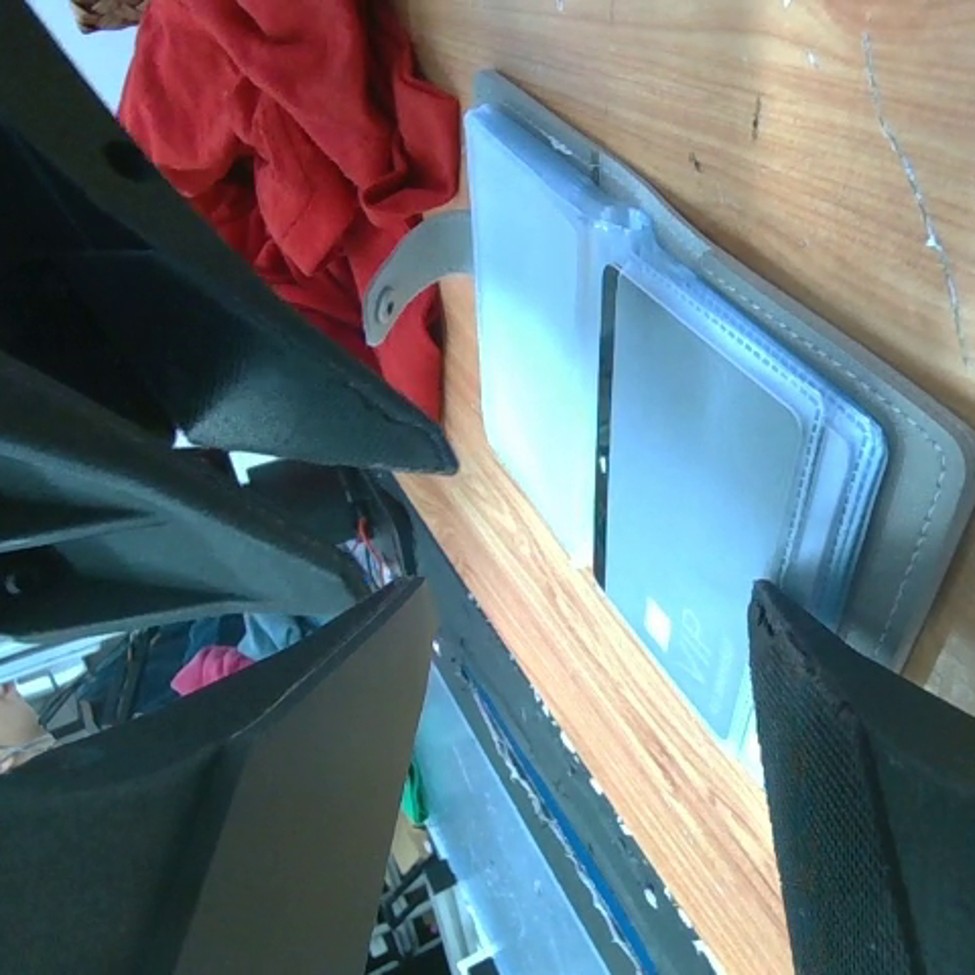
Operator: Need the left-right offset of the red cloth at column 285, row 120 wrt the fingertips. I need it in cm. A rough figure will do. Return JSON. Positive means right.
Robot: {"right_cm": -10}
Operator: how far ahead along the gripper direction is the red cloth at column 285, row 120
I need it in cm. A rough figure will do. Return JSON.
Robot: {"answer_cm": 20}
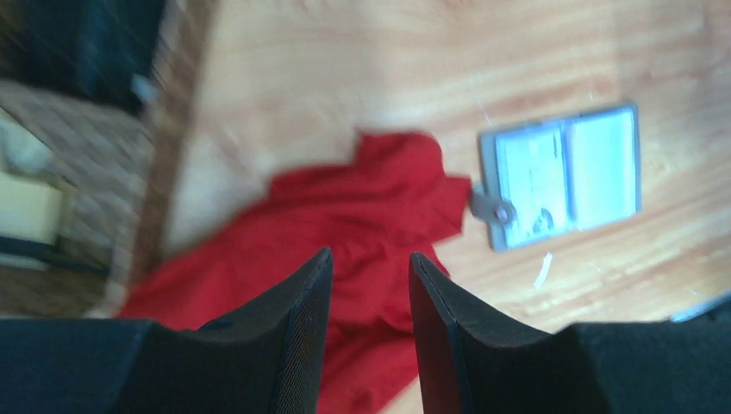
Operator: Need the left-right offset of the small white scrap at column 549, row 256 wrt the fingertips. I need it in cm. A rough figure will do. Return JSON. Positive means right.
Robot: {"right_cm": 17}
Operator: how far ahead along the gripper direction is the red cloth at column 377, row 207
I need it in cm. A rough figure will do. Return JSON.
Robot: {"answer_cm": 8}
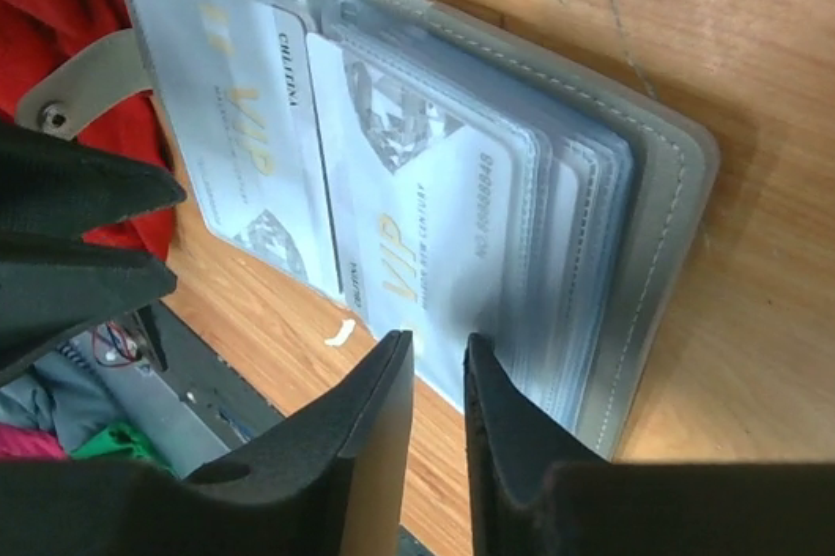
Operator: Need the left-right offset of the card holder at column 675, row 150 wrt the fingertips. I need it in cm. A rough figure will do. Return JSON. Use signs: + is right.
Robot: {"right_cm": 4}
